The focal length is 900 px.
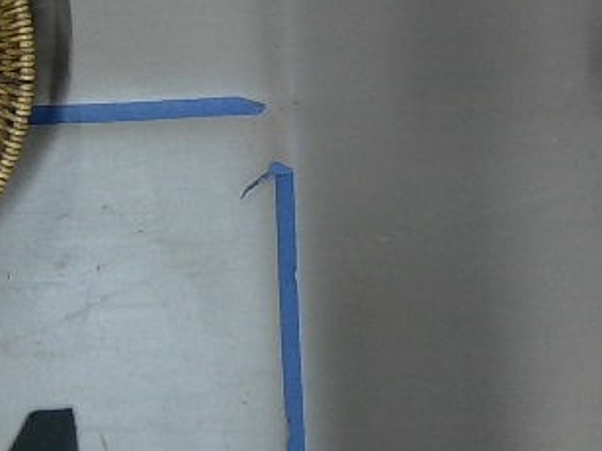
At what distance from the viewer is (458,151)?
46.8 centimetres

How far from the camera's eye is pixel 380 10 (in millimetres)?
454

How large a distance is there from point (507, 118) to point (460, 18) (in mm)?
57

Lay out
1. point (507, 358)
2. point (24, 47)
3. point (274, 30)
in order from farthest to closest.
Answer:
point (507, 358) → point (274, 30) → point (24, 47)

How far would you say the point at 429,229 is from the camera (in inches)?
18.71

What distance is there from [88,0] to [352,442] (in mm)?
270

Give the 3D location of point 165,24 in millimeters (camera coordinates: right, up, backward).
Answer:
(-69, 103, -453)

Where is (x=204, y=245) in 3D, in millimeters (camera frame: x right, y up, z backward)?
(-51, -10, -474)

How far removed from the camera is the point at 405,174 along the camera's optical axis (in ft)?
1.54

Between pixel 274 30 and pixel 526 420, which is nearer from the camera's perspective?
pixel 274 30

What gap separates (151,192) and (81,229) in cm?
4.2

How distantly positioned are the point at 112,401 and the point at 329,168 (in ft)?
0.56

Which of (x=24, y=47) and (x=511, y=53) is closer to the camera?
(x=24, y=47)

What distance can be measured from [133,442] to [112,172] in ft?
0.48

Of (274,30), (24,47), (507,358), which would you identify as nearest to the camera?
(24,47)

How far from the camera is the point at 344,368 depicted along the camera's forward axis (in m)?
0.49

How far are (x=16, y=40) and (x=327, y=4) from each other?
155mm

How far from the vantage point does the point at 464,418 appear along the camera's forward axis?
1.620ft

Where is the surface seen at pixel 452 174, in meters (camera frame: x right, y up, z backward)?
(0.078, 0.027, -0.470)

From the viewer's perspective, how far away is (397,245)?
47.6 cm

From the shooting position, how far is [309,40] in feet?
1.50

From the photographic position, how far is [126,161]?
1.526 feet

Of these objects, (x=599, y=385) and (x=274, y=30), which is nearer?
(x=274, y=30)
